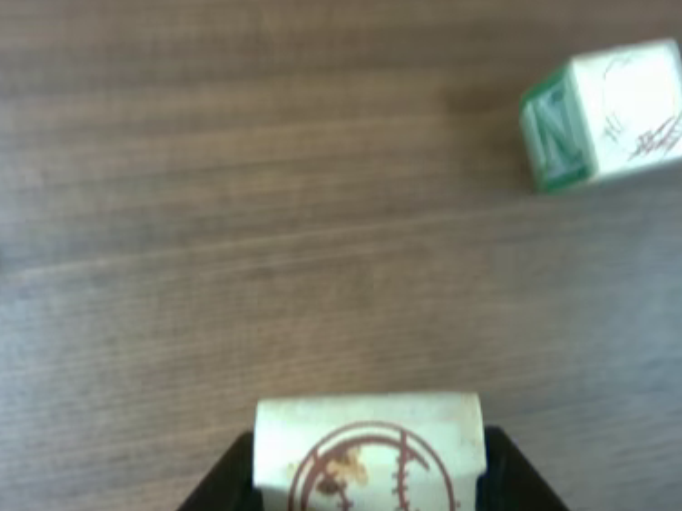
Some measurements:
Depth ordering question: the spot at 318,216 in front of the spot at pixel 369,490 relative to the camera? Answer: No
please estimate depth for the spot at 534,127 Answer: 16.3 cm
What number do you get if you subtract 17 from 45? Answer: Twenty-eight (28)
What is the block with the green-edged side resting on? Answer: It is resting on a brown surface with a wood-like grain.
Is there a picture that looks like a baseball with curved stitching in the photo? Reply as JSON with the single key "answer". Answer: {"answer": "yes"}
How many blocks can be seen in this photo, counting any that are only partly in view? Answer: Two blocks
